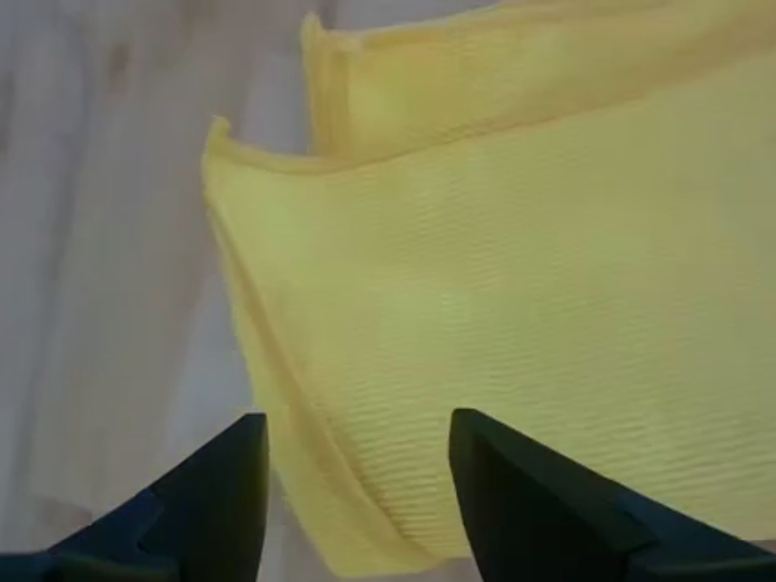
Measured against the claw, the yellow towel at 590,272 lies right.
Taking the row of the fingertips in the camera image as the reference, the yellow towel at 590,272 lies above it.
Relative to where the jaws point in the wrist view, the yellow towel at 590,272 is 2.0 centimeters up.
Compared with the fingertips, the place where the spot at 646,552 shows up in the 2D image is lower.
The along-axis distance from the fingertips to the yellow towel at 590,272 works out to 4.4 centimeters.
